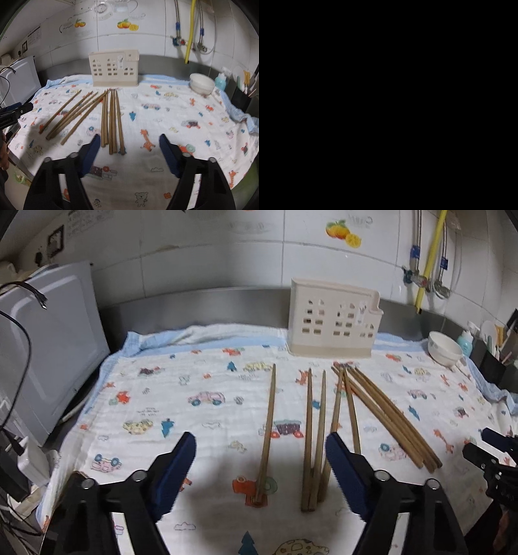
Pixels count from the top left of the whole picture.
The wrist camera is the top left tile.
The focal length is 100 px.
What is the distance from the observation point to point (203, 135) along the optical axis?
7.40 inches

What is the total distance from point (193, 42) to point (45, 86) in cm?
90.3

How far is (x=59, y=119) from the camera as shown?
24.4cm

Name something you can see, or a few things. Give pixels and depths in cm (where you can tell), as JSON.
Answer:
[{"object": "dark utensil bin", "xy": [241, 97]}, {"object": "blue bottle", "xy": [220, 81]}, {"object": "yellow hose", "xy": [191, 32]}, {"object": "holder", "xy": [115, 71], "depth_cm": 34.9}, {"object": "white bowl", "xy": [202, 84]}, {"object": "chopsticks", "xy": [113, 119], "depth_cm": 23.7}]

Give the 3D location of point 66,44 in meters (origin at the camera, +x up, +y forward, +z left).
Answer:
(0.360, 0.375, 0.341)

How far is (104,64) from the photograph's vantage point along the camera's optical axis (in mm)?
335

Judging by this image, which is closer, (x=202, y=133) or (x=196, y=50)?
(x=202, y=133)

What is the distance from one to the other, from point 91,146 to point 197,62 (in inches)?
23.58

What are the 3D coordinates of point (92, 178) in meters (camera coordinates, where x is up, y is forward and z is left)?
(-0.116, 0.131, 0.061)

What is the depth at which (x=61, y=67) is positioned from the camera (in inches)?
17.08

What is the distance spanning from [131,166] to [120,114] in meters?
0.138

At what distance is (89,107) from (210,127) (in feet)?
1.174

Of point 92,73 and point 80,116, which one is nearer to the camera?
point 80,116

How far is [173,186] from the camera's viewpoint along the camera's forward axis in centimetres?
11.5

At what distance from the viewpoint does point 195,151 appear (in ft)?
0.527

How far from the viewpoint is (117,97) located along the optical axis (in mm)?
313

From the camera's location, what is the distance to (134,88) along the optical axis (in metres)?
0.372

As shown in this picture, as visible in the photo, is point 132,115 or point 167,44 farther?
point 167,44
